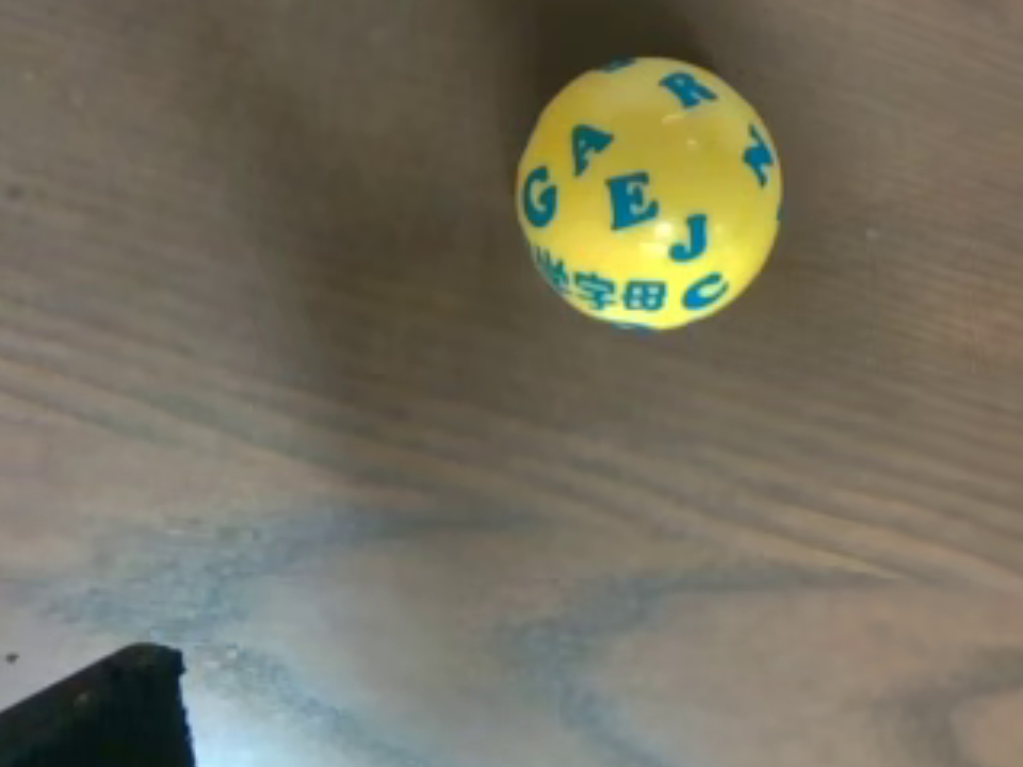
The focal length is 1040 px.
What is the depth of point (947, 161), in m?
0.322
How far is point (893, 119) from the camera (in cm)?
31.9
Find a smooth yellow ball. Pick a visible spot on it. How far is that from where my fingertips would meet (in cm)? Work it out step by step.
Where the fingertips would meet: at (658, 704), depth ≈ 9.5 cm
Smooth yellow ball: at (650, 174), depth ≈ 22.9 cm
Ahead = object depth − fingertip depth = 22.9 − 9.5 = 13.4 cm
Right of the fingertips ≈ -0.3 cm
Down from the fingertips ≈ -7.0 cm
Total distance = √(ahead² + right² + down²) = √(13.4² + (-0.3)² + (-7.0)²) = 15.1 cm
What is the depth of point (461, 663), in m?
0.267
